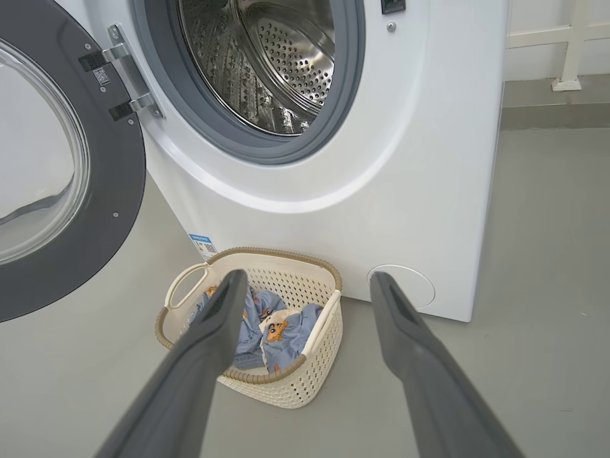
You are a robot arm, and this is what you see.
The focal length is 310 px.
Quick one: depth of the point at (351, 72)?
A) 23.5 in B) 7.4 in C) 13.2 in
C

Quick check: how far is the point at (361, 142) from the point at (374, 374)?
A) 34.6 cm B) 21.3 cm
A

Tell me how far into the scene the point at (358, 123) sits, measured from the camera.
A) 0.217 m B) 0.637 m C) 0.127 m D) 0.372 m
D

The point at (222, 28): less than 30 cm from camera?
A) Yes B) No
B

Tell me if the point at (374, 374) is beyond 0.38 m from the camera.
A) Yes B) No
A

